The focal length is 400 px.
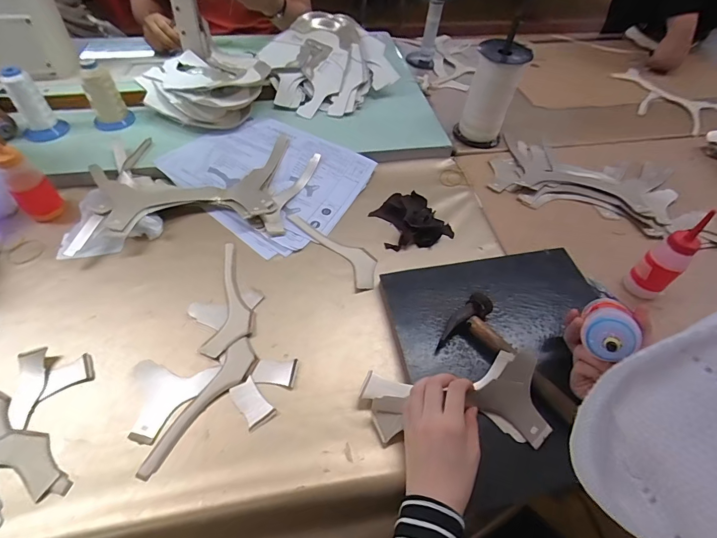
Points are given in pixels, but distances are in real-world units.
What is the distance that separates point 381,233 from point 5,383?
517 mm

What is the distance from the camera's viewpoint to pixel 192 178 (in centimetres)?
66.6

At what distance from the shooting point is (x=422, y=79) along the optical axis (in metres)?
0.898

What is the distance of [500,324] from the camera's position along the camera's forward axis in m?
0.513

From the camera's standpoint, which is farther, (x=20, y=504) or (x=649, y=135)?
(x=649, y=135)

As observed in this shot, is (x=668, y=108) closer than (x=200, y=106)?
No

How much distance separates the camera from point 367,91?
2.684 feet

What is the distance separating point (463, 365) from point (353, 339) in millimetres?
141

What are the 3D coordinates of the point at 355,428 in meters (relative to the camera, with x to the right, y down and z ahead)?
(-0.004, 0.181, 0.451)

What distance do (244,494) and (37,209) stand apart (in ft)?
1.716

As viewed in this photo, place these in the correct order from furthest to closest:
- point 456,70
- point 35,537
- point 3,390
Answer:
1. point 456,70
2. point 3,390
3. point 35,537

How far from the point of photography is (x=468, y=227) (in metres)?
0.646

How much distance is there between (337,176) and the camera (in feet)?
2.285

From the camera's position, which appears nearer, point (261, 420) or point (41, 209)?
point (261, 420)

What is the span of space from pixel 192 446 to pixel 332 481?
0.156 metres

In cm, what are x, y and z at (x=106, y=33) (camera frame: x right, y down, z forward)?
(-72.0, -67.4, 113.1)

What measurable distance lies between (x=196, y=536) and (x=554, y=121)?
3.265 feet

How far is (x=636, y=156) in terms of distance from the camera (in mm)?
788

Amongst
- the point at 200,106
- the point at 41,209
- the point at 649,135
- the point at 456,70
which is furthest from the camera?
the point at 456,70

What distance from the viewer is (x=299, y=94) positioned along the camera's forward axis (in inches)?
31.57

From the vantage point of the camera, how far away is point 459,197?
2.278ft

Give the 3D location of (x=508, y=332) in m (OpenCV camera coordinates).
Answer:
(0.193, 0.082, 0.510)

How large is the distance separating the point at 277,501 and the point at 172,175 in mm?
522
